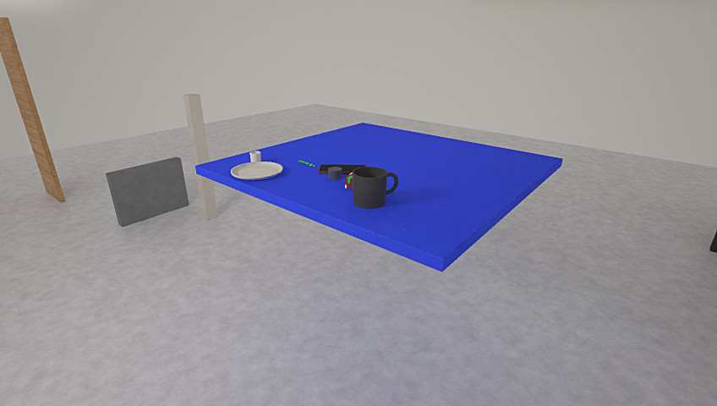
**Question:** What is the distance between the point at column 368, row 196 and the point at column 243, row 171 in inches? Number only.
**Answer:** 18

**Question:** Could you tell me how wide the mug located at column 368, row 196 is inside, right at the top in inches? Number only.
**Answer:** 3

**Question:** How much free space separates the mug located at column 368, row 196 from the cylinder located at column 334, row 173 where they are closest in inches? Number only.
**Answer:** 6

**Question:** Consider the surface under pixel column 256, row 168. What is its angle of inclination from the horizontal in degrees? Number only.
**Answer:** 2

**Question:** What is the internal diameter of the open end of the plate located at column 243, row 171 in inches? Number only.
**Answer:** 6

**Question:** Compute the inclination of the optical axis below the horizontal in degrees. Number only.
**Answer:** 23

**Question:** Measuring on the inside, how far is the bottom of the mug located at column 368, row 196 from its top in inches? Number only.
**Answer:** 3

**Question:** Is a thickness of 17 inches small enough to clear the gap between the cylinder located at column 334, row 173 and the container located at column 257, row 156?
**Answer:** No.

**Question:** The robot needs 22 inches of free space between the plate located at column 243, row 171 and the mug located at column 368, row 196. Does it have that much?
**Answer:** No.

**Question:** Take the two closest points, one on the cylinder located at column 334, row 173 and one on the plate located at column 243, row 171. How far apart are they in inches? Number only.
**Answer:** 6

